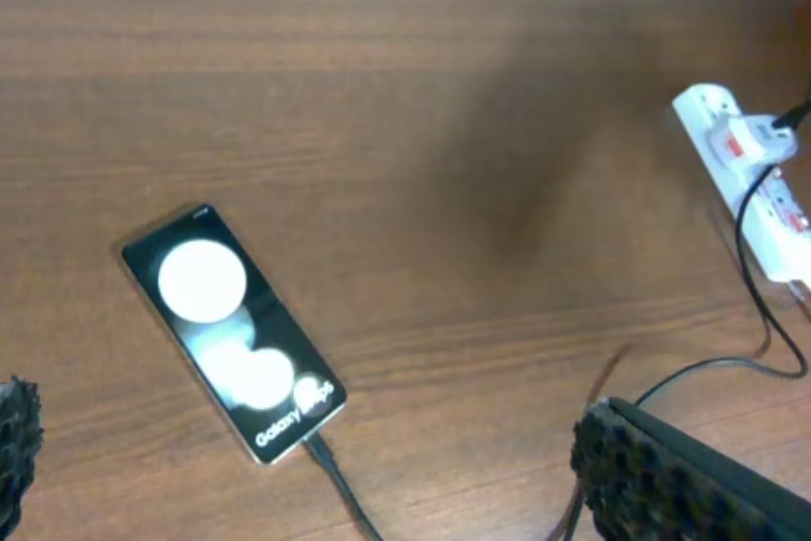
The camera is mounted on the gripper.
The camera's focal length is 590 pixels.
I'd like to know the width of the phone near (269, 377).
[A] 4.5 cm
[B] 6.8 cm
[B] 6.8 cm
